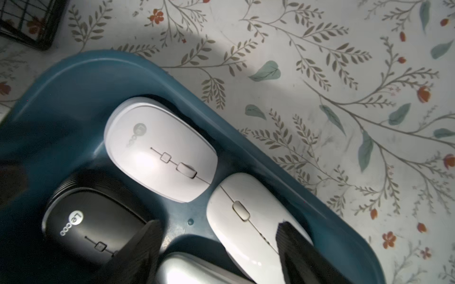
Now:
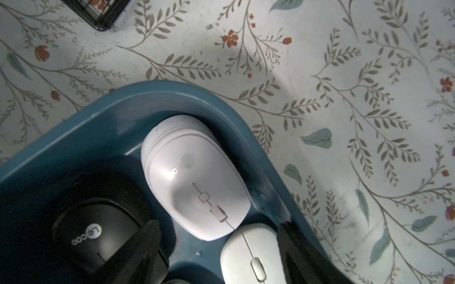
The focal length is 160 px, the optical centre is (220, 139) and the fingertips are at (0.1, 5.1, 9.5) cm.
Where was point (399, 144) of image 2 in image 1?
[344, 50]
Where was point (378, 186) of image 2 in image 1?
[340, 95]
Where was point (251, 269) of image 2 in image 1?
[234, 213]
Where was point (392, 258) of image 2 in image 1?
[381, 158]
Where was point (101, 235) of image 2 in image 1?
[84, 219]
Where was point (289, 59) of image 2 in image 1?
[214, 14]
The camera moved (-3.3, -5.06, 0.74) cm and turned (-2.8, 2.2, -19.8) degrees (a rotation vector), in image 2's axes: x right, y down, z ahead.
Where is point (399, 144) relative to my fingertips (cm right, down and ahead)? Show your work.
Same point in image 1: (344, 50)
Lens distortion: small, but non-square pixels can throw off triangulation
Depth by eye ≈ 15.7 cm
Right of the camera = (x − centre x) × depth / focal length = (399 − 220) × 15.7 / 160 = 17.6 cm
Down from the camera = (y − centre y) × depth / focal length = (144 − 139) × 15.7 / 160 = 0.5 cm
From the fingertips = (right, down, depth) − fingertips = (17.6, 0.5, 15.7) − (0.1, 5.1, 9.5) = (17.5, -4.6, 6.2) cm
Would closing now pinch that exact spot? no
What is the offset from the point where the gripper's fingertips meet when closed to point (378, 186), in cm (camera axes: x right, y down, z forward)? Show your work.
Same point in image 1: (340, 95)
Lens distortion: small, but non-square pixels can throw off triangulation
Depth by eye ≈ 15.9 cm
Right of the camera ≈ 15.8 cm
Down from the camera ≈ 4.4 cm
From the fingertips = (right, down, depth) − fingertips = (15.8, 4.4, 15.9) − (0.1, 5.1, 9.5) = (15.7, -0.7, 6.4) cm
Would closing now pinch that exact spot? no
